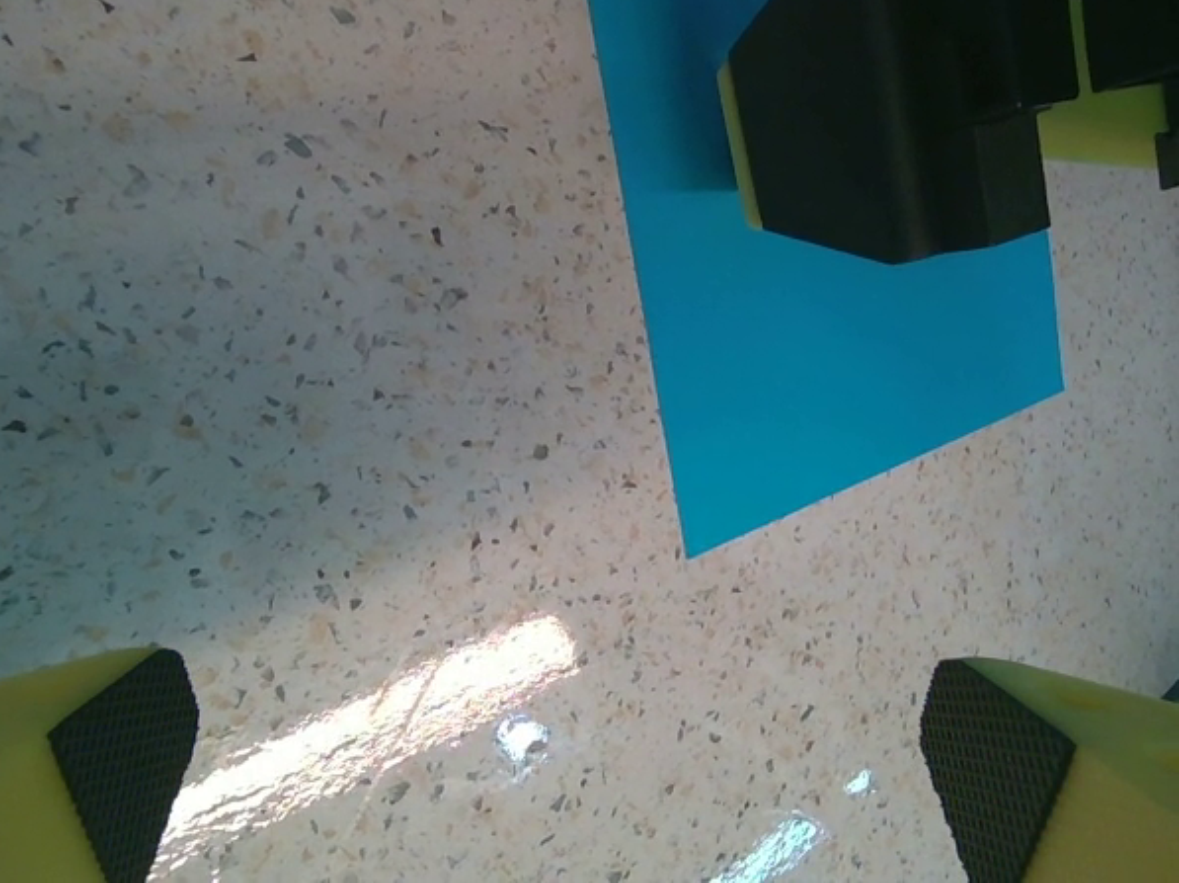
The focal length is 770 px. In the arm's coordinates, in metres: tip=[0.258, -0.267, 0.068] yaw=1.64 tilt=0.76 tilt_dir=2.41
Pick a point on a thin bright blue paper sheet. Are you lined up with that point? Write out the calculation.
Thin bright blue paper sheet: pixel (812, 368)
Spot straight below the gripper: (379, 599)
Gap right in the image: about 0.120 m
Gap up in the image: about 0.048 m
Image right, in the arm's axes = (cos(yaw), sin(yaw)) = (cos(1.64), sin(1.64)) = (-0.069, 0.998)
Image up, in the arm's axes = (-sin(yaw), cos(yaw)) = (-0.998, -0.069)
Move = gap right * image right + gap up * image up = 0.120 * (-0.069, 0.998) + 0.048 * (-0.998, -0.069) = (-0.056, 0.116) m
New position = tip + move = (0.258, -0.267) + (-0.056, 0.116) = (0.202, -0.151) m
Length of the move = sqrt((-0.056)^2 + 0.116^2) = 0.129 m
Lined up (within 0.02 m)? 0.129 >= 0.02, so no
